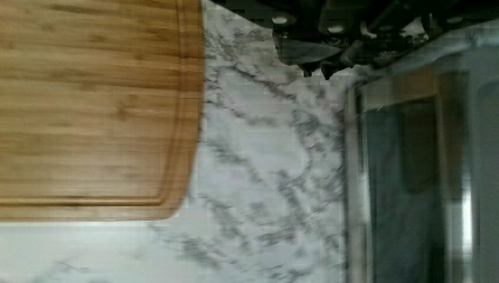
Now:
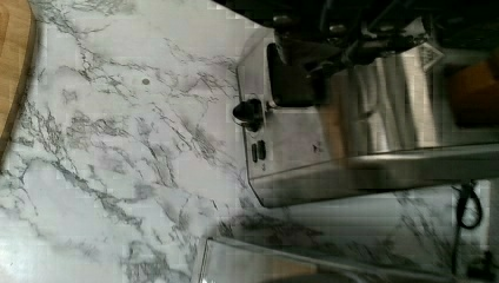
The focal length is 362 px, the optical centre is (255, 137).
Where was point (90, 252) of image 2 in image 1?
[271, 121]
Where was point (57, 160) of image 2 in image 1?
[233, 65]
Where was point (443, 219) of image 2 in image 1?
out of view
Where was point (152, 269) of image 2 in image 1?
[310, 126]
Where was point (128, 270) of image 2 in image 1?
[296, 129]
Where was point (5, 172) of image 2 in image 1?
[205, 79]
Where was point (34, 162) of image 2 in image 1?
[220, 68]
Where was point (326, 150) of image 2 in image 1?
out of view
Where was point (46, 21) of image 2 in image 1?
out of view
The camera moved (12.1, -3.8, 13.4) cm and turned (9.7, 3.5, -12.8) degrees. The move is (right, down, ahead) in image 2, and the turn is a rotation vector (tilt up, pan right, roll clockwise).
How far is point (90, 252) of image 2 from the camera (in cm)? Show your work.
Same point in image 1: (271, 121)
Lens distortion: small
Without the rotation = (271, 121) rotated by (-9.7, -3.5, 12.8) degrees = (245, 184)
Shift in x = 245 − 90 = 155 px
Pixels from centre = 245 − 255 = -10 px
Depth = (focal length × move right − pixels from centre × move ahead) ÷ shift = (362 × 12.1 − (-10) × 13.4) ÷ 155 = (4380.2 − (-134)) ÷ 155 = 4514.2 ÷ 155 = 29.1 cm
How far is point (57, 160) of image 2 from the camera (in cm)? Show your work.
Same point in image 1: (233, 65)
Lens distortion: small
Without the rotation = (233, 65) rotated by (-9.7, -3.5, 12.8) degrees = (221, 121)
Shift in x = 221 − 57 = 164 px
Pixels from centre = 221 − 255 = -34 px
Depth = (focal length × move right − pixels from centre × move ahead) ÷ shift = (362 × 12.1 − (-34) × 13.4) ÷ 164 = (4380.2 − (-455.6)) ÷ 164 = 4835.8 ÷ 164 = 29.5 cm
